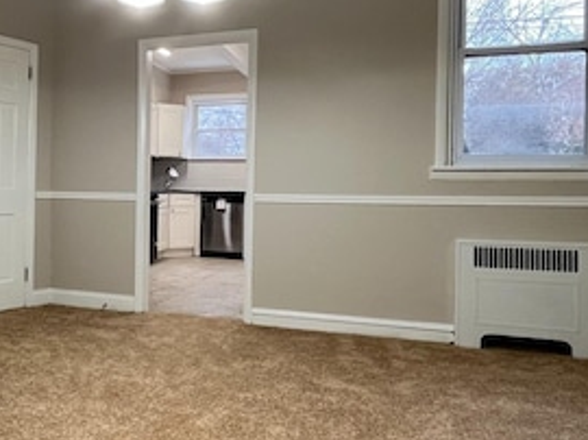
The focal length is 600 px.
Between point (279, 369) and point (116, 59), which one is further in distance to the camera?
point (116, 59)

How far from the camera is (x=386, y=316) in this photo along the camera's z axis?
4.16 meters

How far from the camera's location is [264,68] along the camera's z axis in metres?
4.22

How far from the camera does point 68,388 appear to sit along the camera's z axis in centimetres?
274

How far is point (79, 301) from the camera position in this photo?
458 cm

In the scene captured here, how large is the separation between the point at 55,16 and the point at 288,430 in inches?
147

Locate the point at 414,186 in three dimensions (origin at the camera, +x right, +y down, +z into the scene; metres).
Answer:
(0.71, -0.23, 4.11)

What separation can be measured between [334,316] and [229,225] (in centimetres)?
418

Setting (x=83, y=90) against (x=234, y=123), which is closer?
(x=83, y=90)

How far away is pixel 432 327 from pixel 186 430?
2099 millimetres

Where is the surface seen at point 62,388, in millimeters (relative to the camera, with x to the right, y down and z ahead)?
(-1110, 806, 2732)

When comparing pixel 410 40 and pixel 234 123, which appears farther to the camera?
pixel 234 123

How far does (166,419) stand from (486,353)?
83.9 inches

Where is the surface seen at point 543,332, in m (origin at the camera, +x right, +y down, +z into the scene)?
(1.36, 0.63, 3.97)

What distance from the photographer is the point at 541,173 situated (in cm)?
399

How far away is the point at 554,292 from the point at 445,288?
1.86 ft

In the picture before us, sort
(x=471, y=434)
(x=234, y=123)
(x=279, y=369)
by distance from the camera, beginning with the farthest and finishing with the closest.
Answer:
1. (x=234, y=123)
2. (x=279, y=369)
3. (x=471, y=434)

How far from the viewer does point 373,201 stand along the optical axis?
4140 millimetres

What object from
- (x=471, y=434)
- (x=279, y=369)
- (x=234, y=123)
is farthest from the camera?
(x=234, y=123)

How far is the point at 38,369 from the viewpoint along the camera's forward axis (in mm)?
2979

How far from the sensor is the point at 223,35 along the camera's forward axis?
14.0ft

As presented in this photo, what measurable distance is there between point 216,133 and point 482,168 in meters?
5.27

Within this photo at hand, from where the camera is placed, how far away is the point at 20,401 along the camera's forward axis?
252cm
